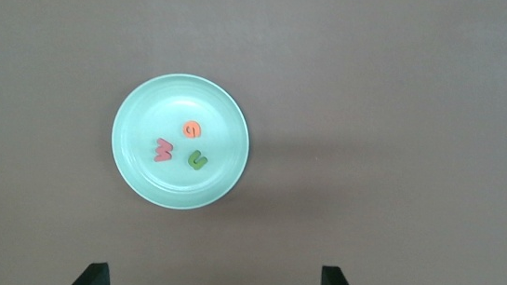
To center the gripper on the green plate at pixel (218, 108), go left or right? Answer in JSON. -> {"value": "left"}
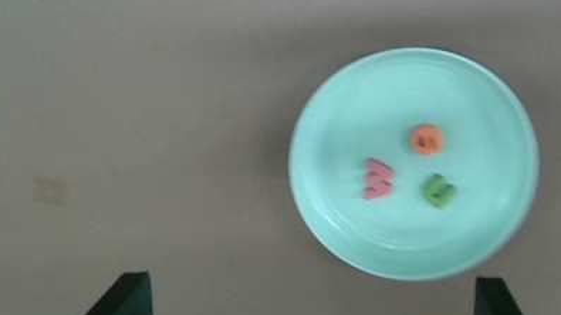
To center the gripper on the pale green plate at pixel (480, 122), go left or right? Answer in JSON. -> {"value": "right"}
